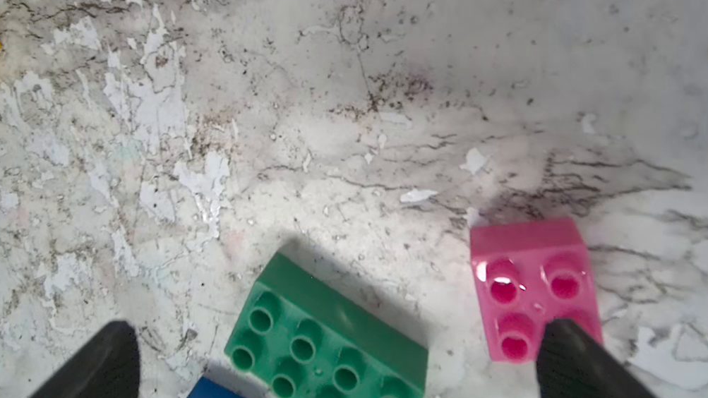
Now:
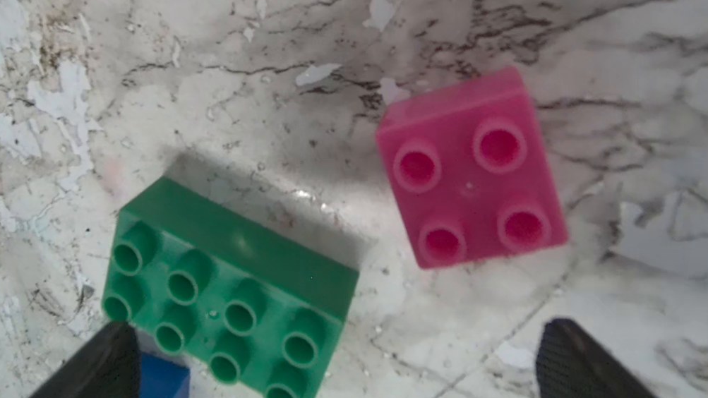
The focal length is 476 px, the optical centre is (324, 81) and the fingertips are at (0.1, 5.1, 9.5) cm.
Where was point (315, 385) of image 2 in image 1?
out of view
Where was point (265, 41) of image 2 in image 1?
[381, 165]
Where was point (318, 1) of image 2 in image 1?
[427, 144]
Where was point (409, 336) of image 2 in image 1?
out of view
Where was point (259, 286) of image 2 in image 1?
[359, 355]
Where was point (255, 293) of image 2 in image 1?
[358, 360]
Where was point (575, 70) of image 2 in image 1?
[614, 226]
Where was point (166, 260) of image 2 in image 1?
[286, 324]
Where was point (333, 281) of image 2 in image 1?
[413, 356]
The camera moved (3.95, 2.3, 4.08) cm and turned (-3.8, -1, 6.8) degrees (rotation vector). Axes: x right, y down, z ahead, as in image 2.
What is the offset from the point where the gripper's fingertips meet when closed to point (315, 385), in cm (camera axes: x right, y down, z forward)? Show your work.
Same point in image 1: out of view, so can't triangulate
Estimated depth ~ 11.9 cm
Right of the camera ~ -0.3 cm
Down from the camera ~ 7.1 cm
From the fingertips = (right, down, depth) - fingertips = (-0.3, 7.1, 11.9) - (0.1, 5.1, 9.5) = (-0.4, 2.0, 2.4) cm
Between the fingers? no
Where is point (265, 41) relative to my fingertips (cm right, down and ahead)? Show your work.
Same point in image 1: (381, 165)
Lens distortion: small
Corrected for the turn = (381, 165) rotated by (3.8, 1, -6.8) degrees = (397, 125)
Shift in x = 397 - 265 = 132 px
Pixels from centre = 397 - 324 = 73 px
Depth = (focal length * move right - pixels from centre * move ahead) / shift = (476 * 3.95 - 73 * 4.08) / 132 = (1880.2 - 297.84) / 132 = 1582.36 / 132 = 12.0 cm
Right of the camera = (x - centre x) * depth / focal length = (265 - 324) * 12.0 / 476 = -1.5 cm
Down from the camera = (y - centre y) * depth / focal length = (41 - 81) * 12.0 / 476 = -1.0 cm
From the fingertips = (right, down, depth) - fingertips = (-1.5, -1.0, 12.0) - (0.1, 5.1, 9.5) = (-1.6, -6.1, 2.5) cm
Between the fingers? no
